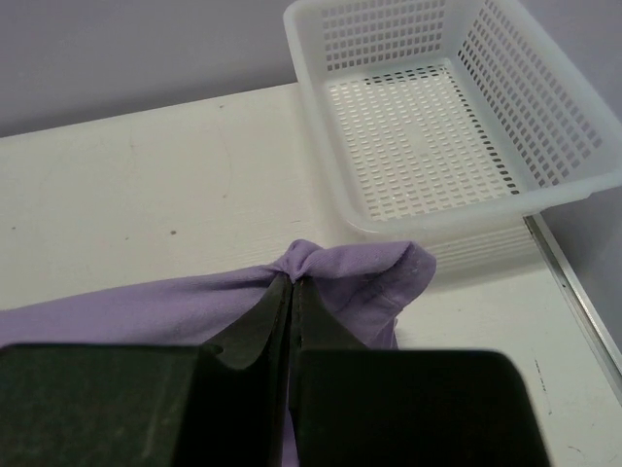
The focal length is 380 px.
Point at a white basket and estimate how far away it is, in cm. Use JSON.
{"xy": [452, 117], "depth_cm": 48.7}
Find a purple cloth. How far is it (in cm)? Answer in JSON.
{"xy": [365, 282], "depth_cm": 14.9}
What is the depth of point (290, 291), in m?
0.12
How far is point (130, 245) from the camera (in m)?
0.44
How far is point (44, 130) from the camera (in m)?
0.54
